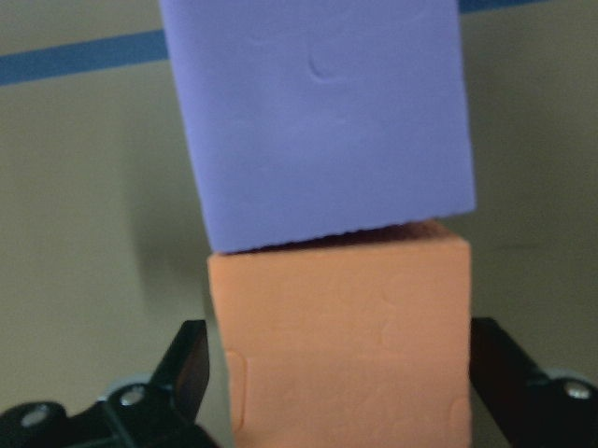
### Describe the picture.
A purple block and an orange block sit together above a greyish surface with a blue stripe, with dark gripper fingers on either side of the orange one.

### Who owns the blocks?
The photo doesn't show who owns them, so I can't tell.

### The spot at pixel (458, 202) — depth?
92 mm

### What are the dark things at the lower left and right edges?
Gripper fingers

